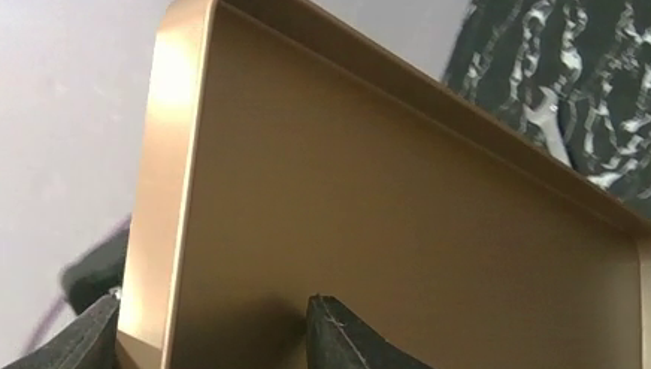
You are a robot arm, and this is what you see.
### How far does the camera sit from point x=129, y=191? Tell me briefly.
0.702m, roughly.

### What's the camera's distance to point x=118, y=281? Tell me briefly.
I'd say 0.389m.

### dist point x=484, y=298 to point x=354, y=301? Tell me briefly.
Looks like 0.064m.

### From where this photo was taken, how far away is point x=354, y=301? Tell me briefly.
I'd estimate 0.169m.

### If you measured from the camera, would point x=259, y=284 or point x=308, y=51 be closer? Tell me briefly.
I'd say point x=259, y=284.

